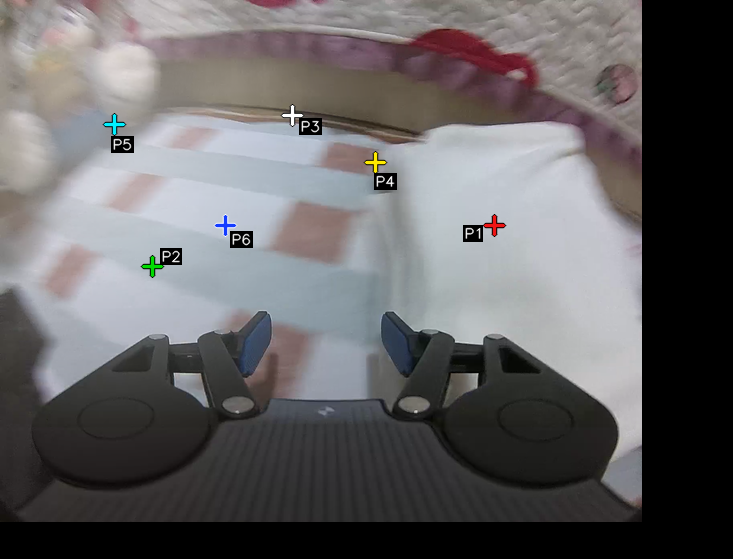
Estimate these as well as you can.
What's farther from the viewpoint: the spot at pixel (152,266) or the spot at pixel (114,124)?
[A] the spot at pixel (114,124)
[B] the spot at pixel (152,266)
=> [A]
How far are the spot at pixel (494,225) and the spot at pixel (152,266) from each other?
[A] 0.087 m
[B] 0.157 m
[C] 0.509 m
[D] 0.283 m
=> [D]
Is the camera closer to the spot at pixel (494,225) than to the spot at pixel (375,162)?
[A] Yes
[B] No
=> [A]
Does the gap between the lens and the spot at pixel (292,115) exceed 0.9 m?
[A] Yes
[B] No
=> [B]
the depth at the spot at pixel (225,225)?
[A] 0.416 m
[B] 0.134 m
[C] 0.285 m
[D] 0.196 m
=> [C]
